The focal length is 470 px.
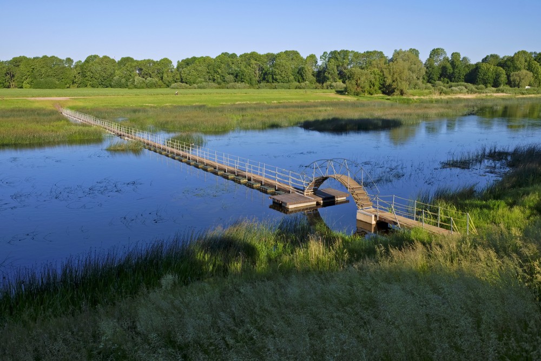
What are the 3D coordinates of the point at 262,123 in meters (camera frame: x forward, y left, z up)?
(54.84, 0.98, 6.64)

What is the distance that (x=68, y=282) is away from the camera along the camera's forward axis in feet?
36.9

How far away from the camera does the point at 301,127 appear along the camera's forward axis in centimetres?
5378

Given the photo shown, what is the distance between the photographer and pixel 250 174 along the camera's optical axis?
88.8 ft

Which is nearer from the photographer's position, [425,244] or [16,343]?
[16,343]

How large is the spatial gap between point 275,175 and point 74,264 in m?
16.1

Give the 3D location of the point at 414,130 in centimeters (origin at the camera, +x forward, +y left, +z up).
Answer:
(4919, -1512, 522)

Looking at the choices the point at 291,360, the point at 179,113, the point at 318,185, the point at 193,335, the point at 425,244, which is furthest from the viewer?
the point at 179,113

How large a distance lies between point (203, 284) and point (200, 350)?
3.38m

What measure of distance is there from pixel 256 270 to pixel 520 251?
574 centimetres

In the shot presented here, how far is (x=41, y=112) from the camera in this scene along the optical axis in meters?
58.4

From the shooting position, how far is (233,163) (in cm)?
3247

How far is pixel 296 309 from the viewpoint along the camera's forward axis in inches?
291

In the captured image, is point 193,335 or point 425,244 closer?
point 193,335

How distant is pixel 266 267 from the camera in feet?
38.7

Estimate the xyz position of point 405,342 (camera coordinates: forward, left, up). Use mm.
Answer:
(5879, -1692, -2028)

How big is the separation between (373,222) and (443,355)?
12668 mm

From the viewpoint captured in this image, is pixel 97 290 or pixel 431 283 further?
pixel 97 290

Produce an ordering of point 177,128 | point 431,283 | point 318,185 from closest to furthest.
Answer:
point 431,283 < point 318,185 < point 177,128

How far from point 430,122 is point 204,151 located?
31754 millimetres

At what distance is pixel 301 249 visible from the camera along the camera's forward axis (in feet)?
43.2

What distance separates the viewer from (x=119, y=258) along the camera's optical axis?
43.8 feet

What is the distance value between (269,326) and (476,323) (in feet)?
9.35
